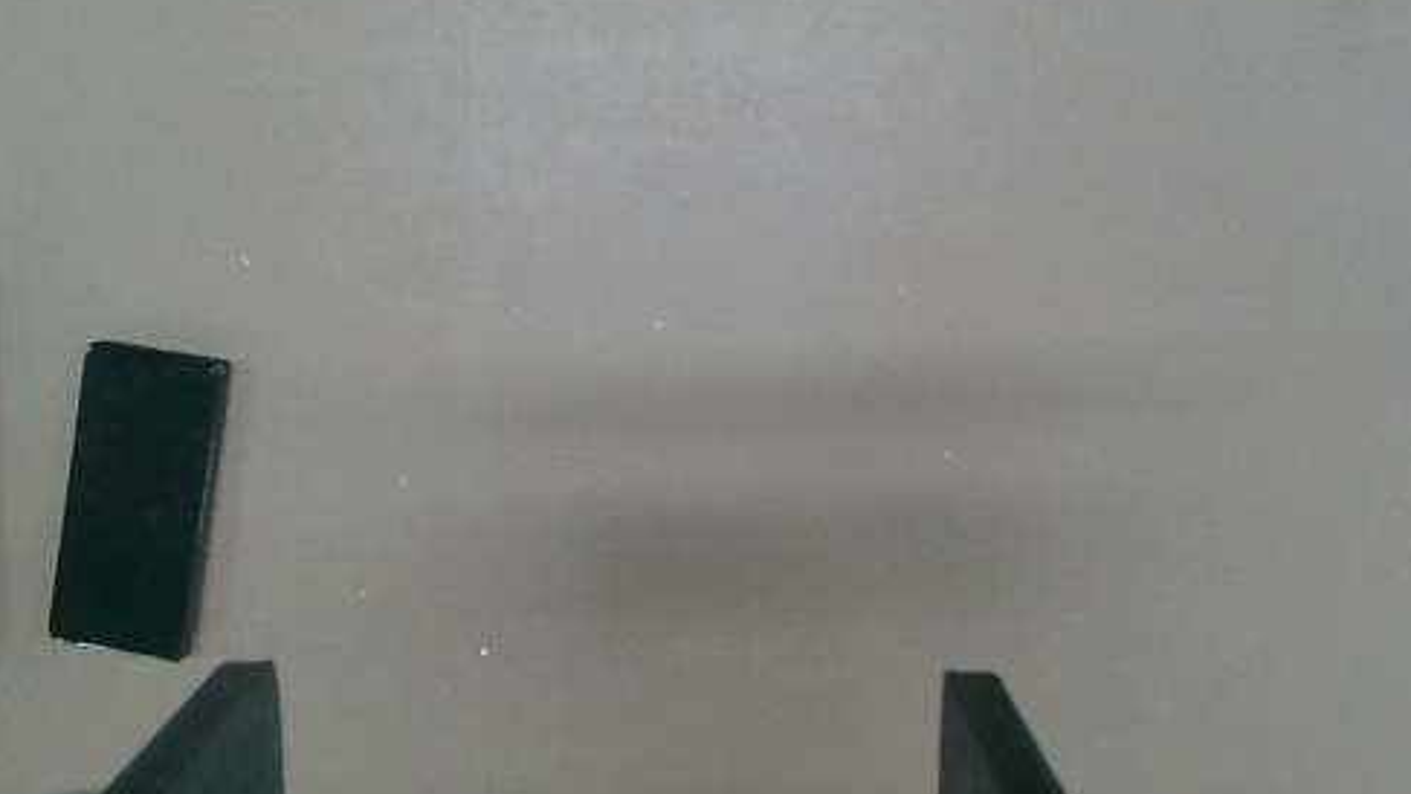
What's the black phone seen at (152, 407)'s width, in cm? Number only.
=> 7.4
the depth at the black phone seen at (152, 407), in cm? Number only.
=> 56.1
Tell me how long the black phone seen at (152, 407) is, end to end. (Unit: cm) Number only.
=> 15.4
